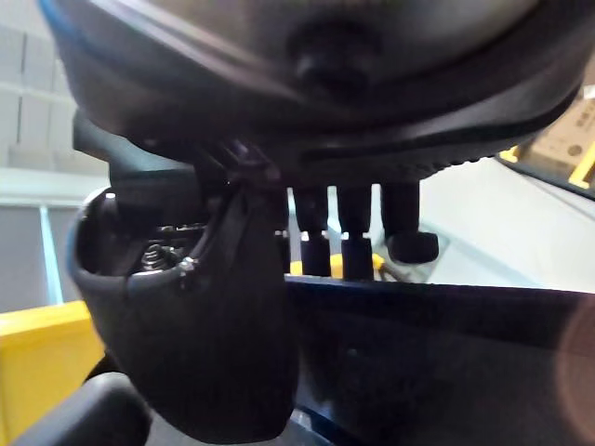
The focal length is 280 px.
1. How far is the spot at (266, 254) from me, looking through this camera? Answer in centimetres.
That's 6.3 centimetres.
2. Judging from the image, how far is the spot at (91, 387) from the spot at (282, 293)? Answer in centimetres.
Close to 11.3 centimetres.
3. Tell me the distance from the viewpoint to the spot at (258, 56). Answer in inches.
The camera is 1.8 inches from the spot at (258, 56).
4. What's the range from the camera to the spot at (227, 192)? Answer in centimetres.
It's 5.8 centimetres away.
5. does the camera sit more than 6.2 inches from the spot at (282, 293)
No.
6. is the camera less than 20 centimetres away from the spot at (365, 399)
Yes.
